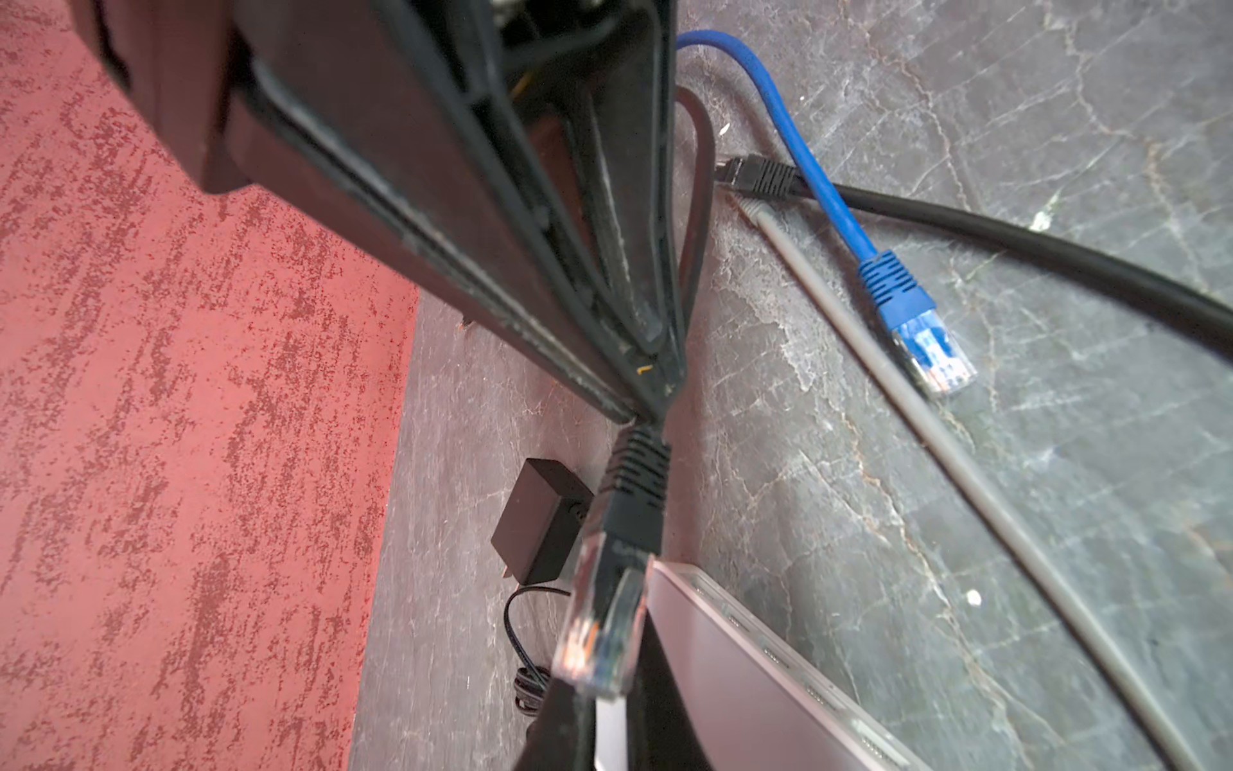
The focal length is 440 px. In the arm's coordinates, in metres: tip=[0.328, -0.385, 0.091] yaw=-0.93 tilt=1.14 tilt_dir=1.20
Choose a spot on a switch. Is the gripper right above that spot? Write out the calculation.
Switch: at (734, 681)
Where the gripper would land: (788, 616)
Gap right in the image ~ -0.006 m
Gap up in the image ~ -0.015 m
Image right, in the arm's axes = (cos(yaw), sin(yaw)) = (cos(-0.93), sin(-0.93)) = (0.598, -0.802)
Image up, in the arm's axes = (-sin(yaw), cos(yaw)) = (0.802, 0.598)
Move = gap right * image right + gap up * image up = -0.006 * (0.598, -0.802) + (-0.015) * (0.802, 0.598) = (-0.016, -0.004) m
Goal = tip + move = (0.328, -0.385) + (-0.016, -0.004) = (0.312, -0.389) m
Length of the move = sqrt((-0.016)**2 + (-0.004)**2) = 0.016 m
Lined up (within 0.02 m)? 0.016 < 0.02, so yes
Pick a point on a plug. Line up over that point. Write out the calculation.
Plug: at (605, 628)
Where the gripper would land: (788, 616)
Gap right in the image ~ 0.011 m, after correcting for the viewing angle (in raw pixels, the point is left of the landing spot)
Gap up in the image ~ 0.002 m
Image right, in the arm's axes = (cos(yaw), sin(yaw)) = (cos(-0.93), sin(-0.93)) = (0.598, -0.802)
Image up, in the arm's axes = (-sin(yaw), cos(yaw)) = (0.802, 0.598)
Move = gap right * image right + gap up * image up = 0.011 * (0.598, -0.802) + 0.002 * (0.802, 0.598) = (0.008, -0.008) m
Goal = tip + move = (0.328, -0.385) + (0.008, -0.008) = (0.336, -0.393) m
Length of the move = sqrt(0.008**2 + (-0.008)**2) = 0.011 m
Lined up before moving (within 0.02 m)? 0.011 < 0.02, so yes
